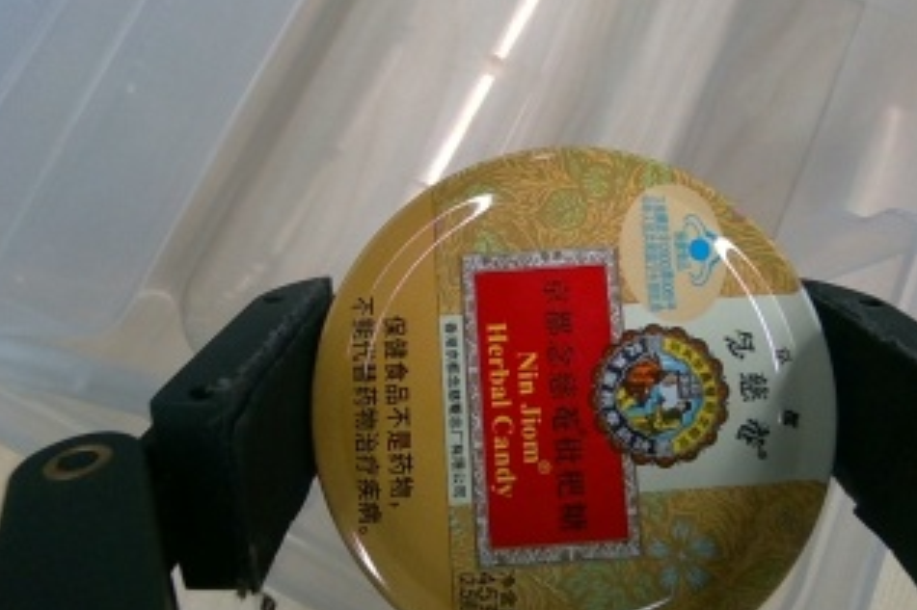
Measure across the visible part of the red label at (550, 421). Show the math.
Actual span ~ 3.4 cm
Endpoints: (540, 270), (559, 544)
Apparent span = sqrt((559 - 540)**2 + (544 - 270)**2) = 275 px
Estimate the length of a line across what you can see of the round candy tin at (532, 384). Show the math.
Actual span ~ 6.6 cm
Endpoints: (316, 384), (831, 384)
Apparent span = 831 - 316 = 515 px
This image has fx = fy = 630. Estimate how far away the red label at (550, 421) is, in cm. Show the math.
Depth = focal length * actual span / apparent span = 630 * 3.4 / 275 = 7.8 cm
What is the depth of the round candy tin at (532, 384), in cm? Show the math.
Depth = focal length * actual span / apparent span = 630 * 6.6 / 515 = 8.1 cm
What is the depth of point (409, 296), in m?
0.081
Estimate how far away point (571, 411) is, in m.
0.079
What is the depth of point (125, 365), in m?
0.212
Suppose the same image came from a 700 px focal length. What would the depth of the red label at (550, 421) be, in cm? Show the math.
Depth = focal length * actual span / apparent span = 700 * 3.4 / 275 = 8.7 cm
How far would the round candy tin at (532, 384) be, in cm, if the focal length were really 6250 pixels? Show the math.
Depth = focal length * actual span / apparent span = 6250 * 6.6 / 515 = 80.1 cm
